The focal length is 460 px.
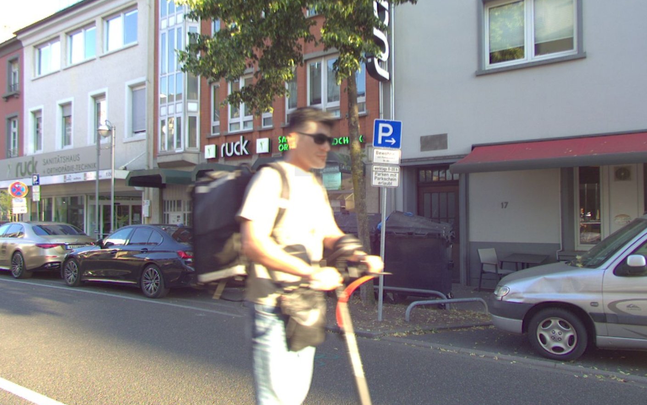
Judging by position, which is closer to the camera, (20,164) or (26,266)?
(26,266)

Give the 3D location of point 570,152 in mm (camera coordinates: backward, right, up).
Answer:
(-7716, 4128, 812)

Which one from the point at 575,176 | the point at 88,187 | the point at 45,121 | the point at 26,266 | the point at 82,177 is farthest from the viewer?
the point at 45,121

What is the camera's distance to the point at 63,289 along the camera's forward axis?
10106mm

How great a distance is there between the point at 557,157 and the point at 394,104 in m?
4.46

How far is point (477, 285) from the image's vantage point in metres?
10.0

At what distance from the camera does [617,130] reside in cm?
872

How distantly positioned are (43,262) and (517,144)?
11428mm

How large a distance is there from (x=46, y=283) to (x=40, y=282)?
31cm

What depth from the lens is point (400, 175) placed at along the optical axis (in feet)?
22.2

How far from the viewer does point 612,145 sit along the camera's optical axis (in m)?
7.81

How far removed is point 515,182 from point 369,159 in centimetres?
437

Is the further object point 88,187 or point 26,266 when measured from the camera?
point 88,187

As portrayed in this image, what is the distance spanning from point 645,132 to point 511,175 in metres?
2.38

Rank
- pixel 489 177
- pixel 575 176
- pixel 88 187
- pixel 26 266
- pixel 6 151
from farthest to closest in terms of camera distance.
pixel 6 151
pixel 88 187
pixel 26 266
pixel 489 177
pixel 575 176

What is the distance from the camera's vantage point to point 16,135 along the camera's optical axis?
22027 mm

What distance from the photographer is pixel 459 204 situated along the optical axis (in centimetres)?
1053

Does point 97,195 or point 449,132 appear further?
point 97,195

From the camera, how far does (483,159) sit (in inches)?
341

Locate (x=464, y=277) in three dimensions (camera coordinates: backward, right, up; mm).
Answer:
(-10254, 3150, -1614)

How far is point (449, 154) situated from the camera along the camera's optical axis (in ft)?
34.2

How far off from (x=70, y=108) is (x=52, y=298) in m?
13.3

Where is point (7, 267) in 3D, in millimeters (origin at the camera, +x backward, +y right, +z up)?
(-12222, -8508, -1691)
